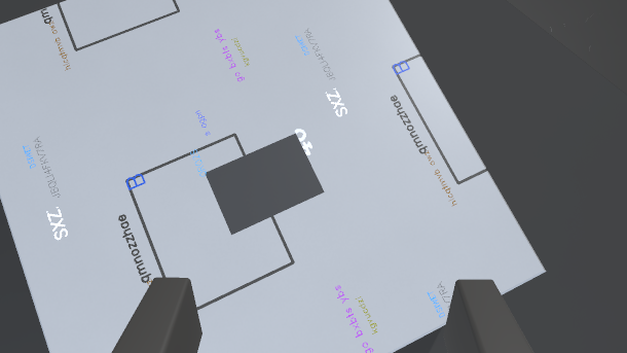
Could you check which is nearer to the camera, the box at (240, 171) or the spot at pixel (543, 225)? the box at (240, 171)
What's the distance to the spot at pixel (47, 222) from the camera position? Report lengths in centimeters. Roughly is fine. 15 cm
How far back from the lens is the spot at pixel (35, 45)? Report lengths in centimeters. Roughly is fine. 17 cm
How far is the spot at pixel (150, 243) from where the picture was taken? Report lengths in centimeters. Roughly is fine. 15 cm
Along the viewing direction, how far away is the spot at pixel (13, 96)? Report lengths in centimeters. Roughly is fine. 16 cm
What's the length of the vector from the spot at pixel (150, 243) to the spot at pixel (47, 222)? Report lengths in centimeters. Roughly is fine. 4 cm
